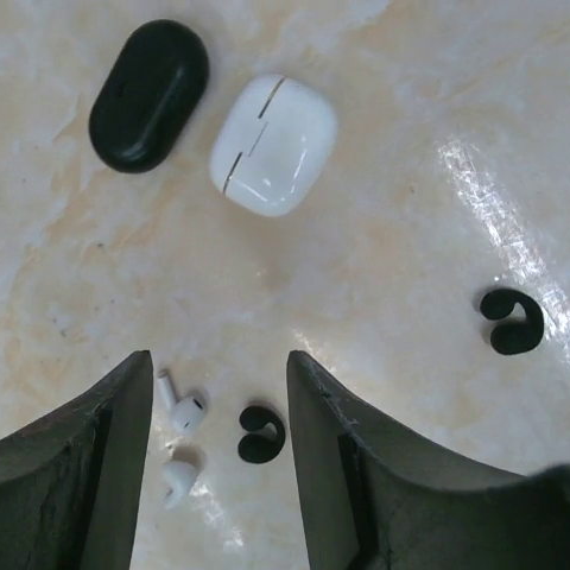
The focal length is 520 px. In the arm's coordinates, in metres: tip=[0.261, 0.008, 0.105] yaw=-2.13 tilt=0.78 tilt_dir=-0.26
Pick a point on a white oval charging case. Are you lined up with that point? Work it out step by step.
White oval charging case: pixel (272, 147)
Spot straight below the gripper: (279, 308)
Offset right in the image ≈ 0.001 m
Offset up in the image ≈ 0.069 m
Image right, in the arm's axes = (cos(yaw), sin(yaw)) = (cos(-2.13), sin(-2.13)) = (-0.531, -0.848)
Image up, in the arm's axes = (-sin(yaw), cos(yaw)) = (0.848, -0.531)
Move = offset right · image right + offset up · image up = 0.001 · (-0.531, -0.848) + 0.069 · (0.848, -0.531) = (0.058, -0.037) m
Target = tip + move = (0.261, 0.008) + (0.058, -0.037) = (0.319, -0.029) m
Distance to move = √(0.058² + (-0.037)²) = 0.069 m
Lined up (within 0.02 m)? 0.069 ≥ 0.02, so no
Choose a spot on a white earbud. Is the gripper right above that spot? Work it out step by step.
White earbud: pixel (185, 410)
Spot straight below the gripper: (279, 308)
Offset right in the image ≈ -0.045 m
Offset up in the image ≈ -0.053 m
Image right, in the arm's axes = (cos(yaw), sin(yaw)) = (cos(-2.13), sin(-2.13)) = (-0.531, -0.848)
Image up, in the arm's axes = (-sin(yaw), cos(yaw)) = (0.848, -0.531)
Move = offset right · image right + offset up · image up = -0.045 · (-0.531, -0.848) + (-0.053) · (0.848, -0.531) = (-0.021, 0.066) m
Target = tip + move = (0.261, 0.008) + (-0.021, 0.066) = (0.240, 0.074) m
Distance to move = √((-0.021)² + 0.066²) = 0.069 m
Lined up (within 0.02 m)? 0.069 ≥ 0.02, so no
